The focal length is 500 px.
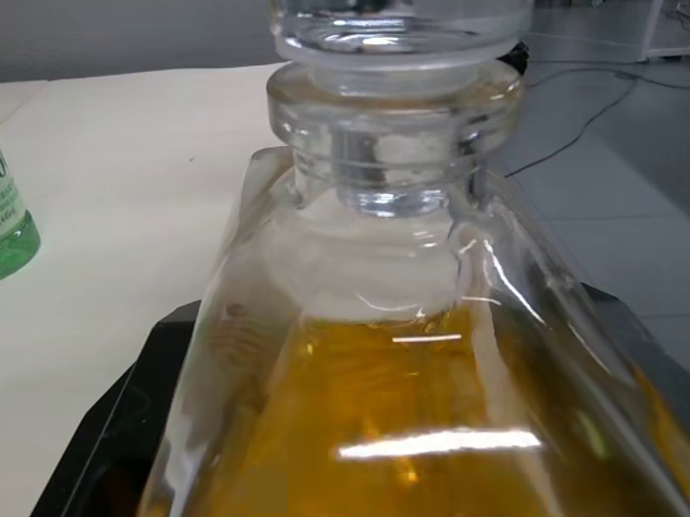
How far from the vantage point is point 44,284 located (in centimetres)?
26.8

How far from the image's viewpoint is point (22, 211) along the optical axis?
0.27 metres

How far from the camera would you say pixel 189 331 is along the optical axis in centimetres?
7.3

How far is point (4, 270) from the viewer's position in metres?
0.26

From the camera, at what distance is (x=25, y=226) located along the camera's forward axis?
27.0 cm
